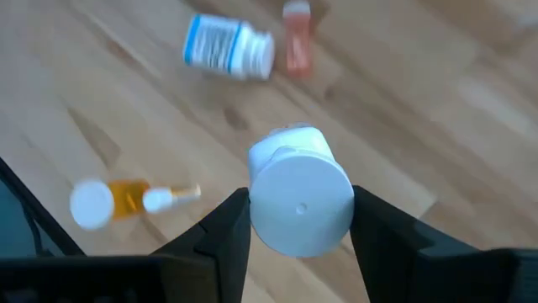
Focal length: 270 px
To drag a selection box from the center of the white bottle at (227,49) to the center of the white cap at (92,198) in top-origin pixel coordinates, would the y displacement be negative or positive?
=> positive
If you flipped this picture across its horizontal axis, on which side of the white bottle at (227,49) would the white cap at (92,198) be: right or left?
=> left
